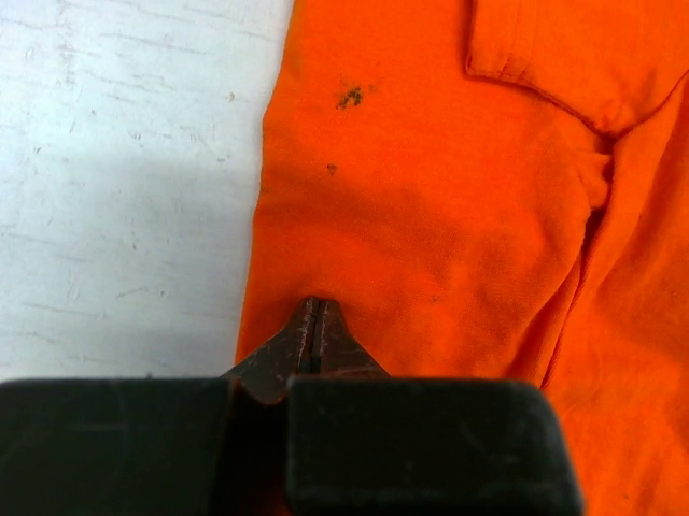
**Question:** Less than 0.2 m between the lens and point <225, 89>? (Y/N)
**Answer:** Y

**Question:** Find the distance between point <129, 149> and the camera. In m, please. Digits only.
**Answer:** 0.142

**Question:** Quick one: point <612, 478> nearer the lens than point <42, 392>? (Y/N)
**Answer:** N

